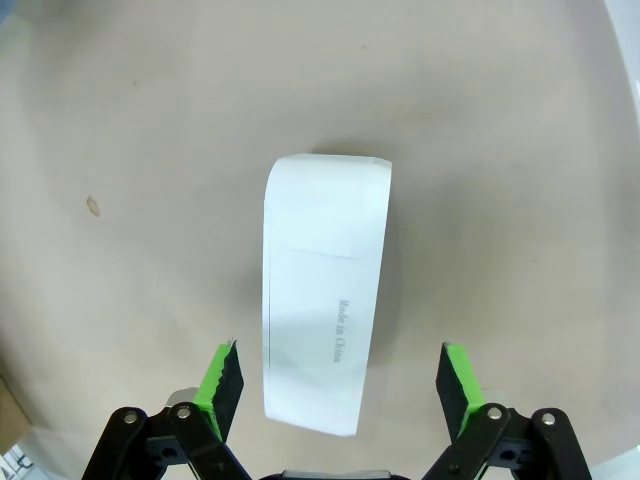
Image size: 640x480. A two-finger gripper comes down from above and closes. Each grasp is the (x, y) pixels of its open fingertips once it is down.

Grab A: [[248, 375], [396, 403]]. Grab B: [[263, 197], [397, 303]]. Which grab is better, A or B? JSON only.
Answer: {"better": "B", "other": "off_balance"}

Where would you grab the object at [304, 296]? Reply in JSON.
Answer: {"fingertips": [[250, 285], [410, 295]]}

